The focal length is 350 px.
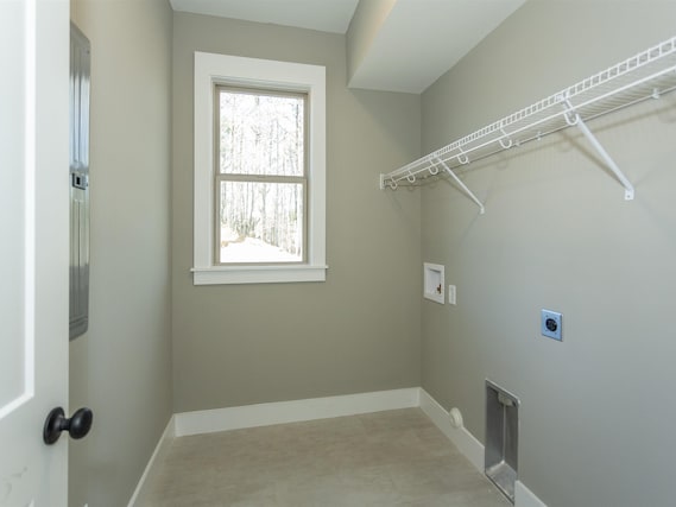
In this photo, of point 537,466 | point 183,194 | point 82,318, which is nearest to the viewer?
point 82,318

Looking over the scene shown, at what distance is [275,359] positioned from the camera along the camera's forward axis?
2.50 metres

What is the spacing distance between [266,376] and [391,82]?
7.36ft

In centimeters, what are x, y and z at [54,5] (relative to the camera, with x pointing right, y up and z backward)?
(-57, 50, -74)

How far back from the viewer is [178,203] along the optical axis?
2.32m

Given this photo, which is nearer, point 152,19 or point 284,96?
point 152,19

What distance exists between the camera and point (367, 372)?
2.63 metres

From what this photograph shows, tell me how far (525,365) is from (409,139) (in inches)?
69.9

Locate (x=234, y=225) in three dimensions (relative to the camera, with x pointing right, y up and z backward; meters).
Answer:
(-0.72, 0.20, -2.51)

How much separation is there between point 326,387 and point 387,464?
72cm

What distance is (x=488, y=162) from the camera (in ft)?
6.08

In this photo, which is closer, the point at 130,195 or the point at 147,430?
the point at 130,195

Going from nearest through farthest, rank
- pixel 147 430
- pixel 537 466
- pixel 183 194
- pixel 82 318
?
pixel 82 318 → pixel 537 466 → pixel 147 430 → pixel 183 194

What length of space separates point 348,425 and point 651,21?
2.53 meters

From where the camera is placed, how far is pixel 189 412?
2.39 meters

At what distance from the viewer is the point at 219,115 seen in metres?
2.48

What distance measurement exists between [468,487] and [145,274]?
1969 millimetres

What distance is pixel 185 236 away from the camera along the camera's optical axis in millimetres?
2344

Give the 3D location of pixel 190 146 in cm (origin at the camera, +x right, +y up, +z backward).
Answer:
(-95, 69, -233)

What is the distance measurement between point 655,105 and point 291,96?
6.94ft

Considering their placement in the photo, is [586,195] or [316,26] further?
[316,26]

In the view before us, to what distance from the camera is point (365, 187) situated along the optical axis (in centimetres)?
259

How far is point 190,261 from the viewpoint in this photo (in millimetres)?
2356
